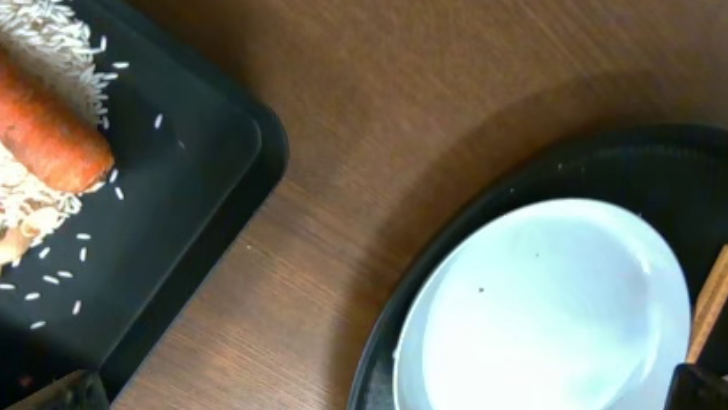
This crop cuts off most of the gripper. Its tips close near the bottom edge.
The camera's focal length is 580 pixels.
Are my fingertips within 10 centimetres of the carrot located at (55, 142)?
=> Nope.
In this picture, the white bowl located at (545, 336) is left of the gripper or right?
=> Right.
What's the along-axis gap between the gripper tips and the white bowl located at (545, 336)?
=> 20 centimetres.
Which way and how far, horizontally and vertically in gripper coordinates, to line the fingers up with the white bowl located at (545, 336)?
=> Right by 9 centimetres / down by 15 centimetres.
